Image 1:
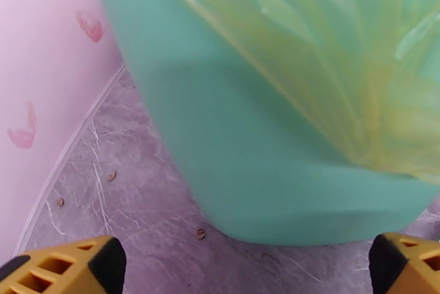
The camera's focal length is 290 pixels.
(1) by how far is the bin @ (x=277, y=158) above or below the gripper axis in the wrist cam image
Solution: Nudge it 2.3 cm up.
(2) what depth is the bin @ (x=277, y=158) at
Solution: It's 10.1 cm away.
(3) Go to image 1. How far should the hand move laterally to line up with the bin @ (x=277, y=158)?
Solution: About 0.8 cm right, I think.
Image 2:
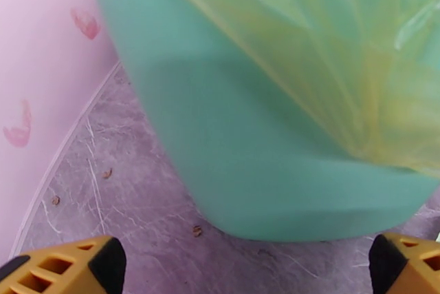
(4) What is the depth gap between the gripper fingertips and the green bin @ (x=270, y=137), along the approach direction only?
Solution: 2.2 cm ahead.
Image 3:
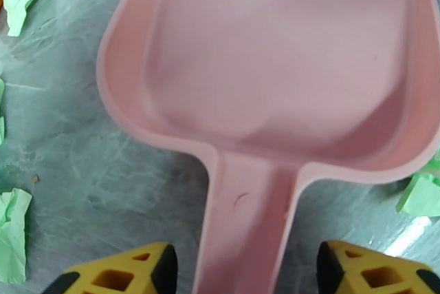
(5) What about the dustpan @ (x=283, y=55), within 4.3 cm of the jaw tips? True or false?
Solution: false
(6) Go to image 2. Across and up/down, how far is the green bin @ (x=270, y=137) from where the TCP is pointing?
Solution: That's 0.5 cm right and 3.3 cm up.
